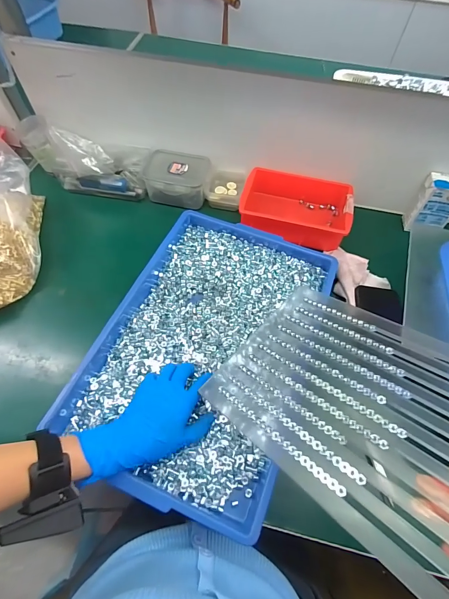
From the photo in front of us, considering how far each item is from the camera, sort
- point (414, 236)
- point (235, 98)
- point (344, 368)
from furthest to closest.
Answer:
point (235, 98) > point (414, 236) > point (344, 368)

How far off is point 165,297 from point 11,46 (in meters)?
0.504

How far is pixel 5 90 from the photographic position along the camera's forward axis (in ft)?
2.079

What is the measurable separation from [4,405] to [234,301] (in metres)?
0.365

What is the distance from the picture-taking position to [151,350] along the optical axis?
47.8 cm

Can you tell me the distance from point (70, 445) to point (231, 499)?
0.203 meters

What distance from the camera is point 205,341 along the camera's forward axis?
486mm

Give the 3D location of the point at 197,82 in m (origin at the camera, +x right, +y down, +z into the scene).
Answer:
(-0.068, -0.551, 0.810)

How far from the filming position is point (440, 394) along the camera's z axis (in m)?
0.312

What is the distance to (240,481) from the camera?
399 millimetres

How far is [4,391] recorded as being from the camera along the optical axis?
45.4cm

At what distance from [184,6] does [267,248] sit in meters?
1.728

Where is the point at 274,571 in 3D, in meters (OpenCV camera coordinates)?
(0.065, 0.355, 0.417)

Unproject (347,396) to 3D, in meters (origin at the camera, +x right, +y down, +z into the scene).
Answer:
(0.130, 0.102, 0.337)

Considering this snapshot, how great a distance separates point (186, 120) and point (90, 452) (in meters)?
0.828

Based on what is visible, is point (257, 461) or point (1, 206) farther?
point (1, 206)

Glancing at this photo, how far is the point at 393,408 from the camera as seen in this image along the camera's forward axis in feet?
1.027

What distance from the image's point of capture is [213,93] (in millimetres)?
831

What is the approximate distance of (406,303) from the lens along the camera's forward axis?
43.3 centimetres

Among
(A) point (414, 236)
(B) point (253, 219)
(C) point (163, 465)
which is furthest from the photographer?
(B) point (253, 219)

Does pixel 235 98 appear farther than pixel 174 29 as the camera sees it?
No

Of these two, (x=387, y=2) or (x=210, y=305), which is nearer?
(x=210, y=305)

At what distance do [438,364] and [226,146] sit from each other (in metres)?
0.802
